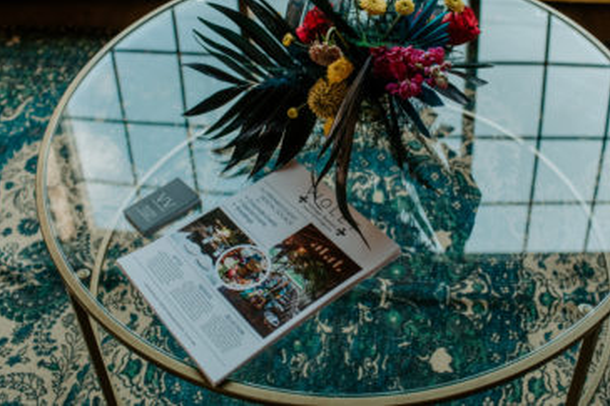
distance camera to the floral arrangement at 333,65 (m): 1.5
